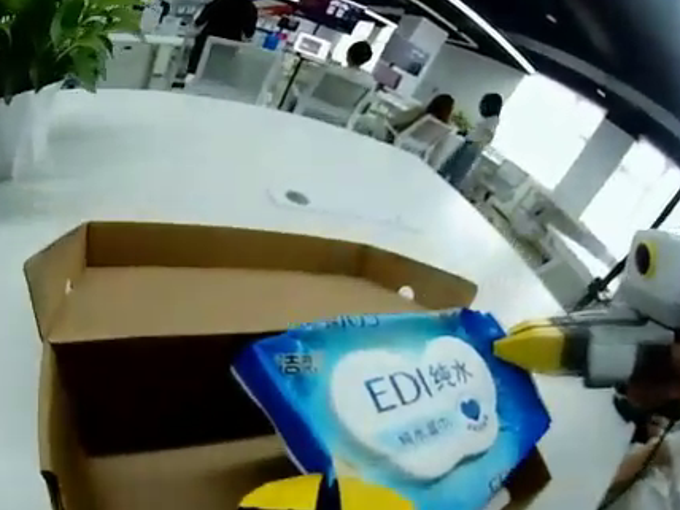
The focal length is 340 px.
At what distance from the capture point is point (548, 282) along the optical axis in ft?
6.93

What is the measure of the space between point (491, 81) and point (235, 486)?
5.92 meters

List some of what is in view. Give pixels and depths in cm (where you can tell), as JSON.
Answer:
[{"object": "green plant", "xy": [19, 23]}, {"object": "open shoe box", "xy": [146, 380], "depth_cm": 15.2}]

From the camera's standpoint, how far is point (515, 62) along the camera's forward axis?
4226 millimetres

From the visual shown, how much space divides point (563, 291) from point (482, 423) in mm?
2386

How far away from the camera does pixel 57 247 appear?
14.9cm

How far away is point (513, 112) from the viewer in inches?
174.56

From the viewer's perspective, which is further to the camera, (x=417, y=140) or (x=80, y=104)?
(x=417, y=140)

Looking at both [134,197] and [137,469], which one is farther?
[134,197]

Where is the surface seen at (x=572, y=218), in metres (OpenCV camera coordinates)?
(3.088, -0.646, 3.734)

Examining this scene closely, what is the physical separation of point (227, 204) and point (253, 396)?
0.35 meters

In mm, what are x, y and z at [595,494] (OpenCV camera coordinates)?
(377, 314, 283)

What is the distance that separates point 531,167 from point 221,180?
4.94 m

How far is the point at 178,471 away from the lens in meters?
0.16

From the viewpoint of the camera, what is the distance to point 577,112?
3.60m

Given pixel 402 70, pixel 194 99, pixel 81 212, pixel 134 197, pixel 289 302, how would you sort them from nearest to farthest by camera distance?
pixel 289 302 → pixel 81 212 → pixel 134 197 → pixel 194 99 → pixel 402 70

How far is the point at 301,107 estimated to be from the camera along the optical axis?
91.51 inches

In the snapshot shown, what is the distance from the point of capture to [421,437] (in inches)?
5.07
